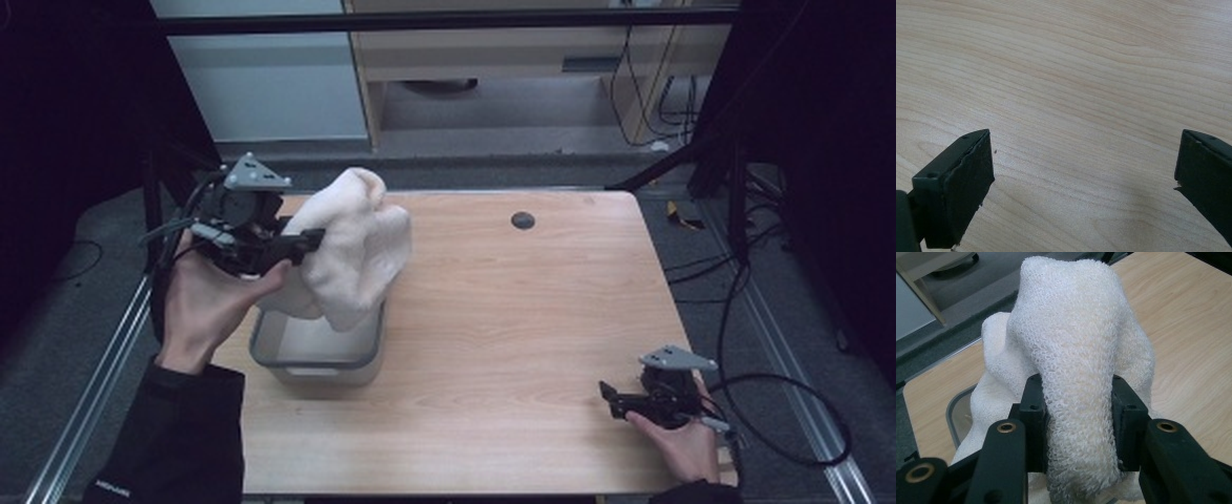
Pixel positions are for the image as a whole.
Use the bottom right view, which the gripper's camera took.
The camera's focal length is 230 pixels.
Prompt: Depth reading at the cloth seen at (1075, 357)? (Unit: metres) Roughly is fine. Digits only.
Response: 0.09

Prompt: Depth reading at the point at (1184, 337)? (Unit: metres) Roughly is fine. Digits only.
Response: 0.49

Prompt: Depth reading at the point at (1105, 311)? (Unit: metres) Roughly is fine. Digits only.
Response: 0.10

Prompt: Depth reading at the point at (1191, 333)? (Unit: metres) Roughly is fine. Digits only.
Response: 0.49

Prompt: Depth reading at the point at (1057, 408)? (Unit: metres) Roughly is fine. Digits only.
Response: 0.09

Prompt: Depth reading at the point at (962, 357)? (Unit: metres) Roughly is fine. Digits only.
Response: 0.53

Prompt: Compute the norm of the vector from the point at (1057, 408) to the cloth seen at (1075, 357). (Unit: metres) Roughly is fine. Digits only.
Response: 0.02

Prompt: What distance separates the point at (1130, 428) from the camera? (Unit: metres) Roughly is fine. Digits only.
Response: 0.08

